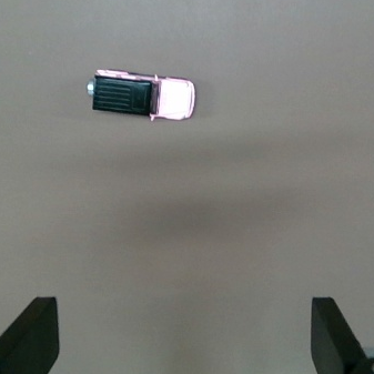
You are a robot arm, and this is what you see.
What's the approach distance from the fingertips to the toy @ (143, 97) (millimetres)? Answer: 370
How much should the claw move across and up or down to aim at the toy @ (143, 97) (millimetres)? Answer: 75 left / 84 up
